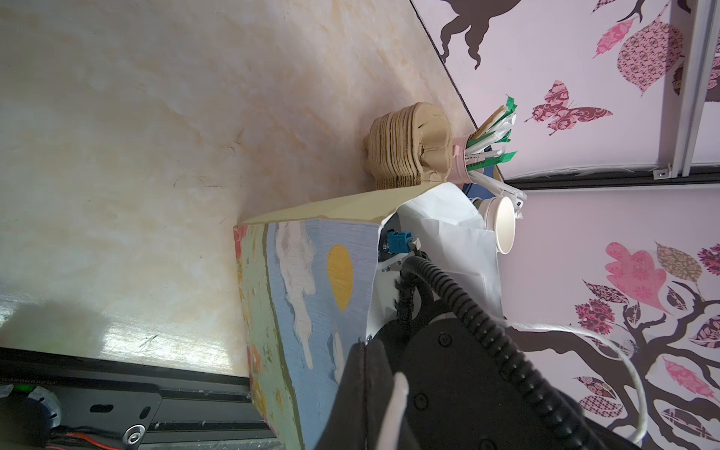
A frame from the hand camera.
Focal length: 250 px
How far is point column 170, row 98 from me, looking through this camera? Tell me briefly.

Close to 26.7 centimeters.

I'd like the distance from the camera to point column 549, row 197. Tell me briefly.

Roughly 89.9 centimeters from the viewpoint.

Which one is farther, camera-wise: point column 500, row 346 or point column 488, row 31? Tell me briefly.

Point column 488, row 31 is the farther one.

